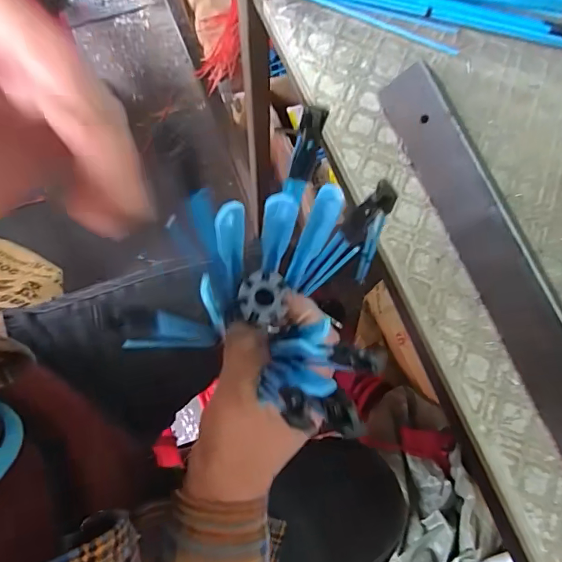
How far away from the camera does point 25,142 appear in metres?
0.178

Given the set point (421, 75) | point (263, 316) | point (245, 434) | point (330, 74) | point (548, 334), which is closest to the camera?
point (263, 316)

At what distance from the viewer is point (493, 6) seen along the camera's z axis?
323mm

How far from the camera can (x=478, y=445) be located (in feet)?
0.841

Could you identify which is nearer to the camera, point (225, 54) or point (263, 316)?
point (263, 316)

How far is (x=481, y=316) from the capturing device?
0.280 metres

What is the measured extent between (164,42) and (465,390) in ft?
4.373

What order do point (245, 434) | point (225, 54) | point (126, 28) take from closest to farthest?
point (245, 434) → point (225, 54) → point (126, 28)

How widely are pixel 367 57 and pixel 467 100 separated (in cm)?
7.8

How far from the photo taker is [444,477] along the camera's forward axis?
0.840 metres

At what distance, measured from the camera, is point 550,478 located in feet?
0.823

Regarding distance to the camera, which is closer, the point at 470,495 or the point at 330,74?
the point at 330,74

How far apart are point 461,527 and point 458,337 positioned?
63.5 centimetres

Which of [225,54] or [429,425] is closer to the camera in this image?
[429,425]

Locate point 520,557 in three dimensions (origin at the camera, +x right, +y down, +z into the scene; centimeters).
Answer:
(14.4, 16.6, 25.8)

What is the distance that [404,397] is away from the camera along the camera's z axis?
3.076ft

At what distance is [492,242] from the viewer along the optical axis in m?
0.279

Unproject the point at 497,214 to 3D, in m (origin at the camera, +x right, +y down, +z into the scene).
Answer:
(0.134, -0.041, 0.277)

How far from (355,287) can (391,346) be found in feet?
0.549

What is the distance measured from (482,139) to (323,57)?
0.127 metres

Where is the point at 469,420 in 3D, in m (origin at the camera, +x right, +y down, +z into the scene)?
(0.112, 0.083, 0.260)

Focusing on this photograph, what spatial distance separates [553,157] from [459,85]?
0.275ft

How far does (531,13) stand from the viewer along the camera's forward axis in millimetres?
322
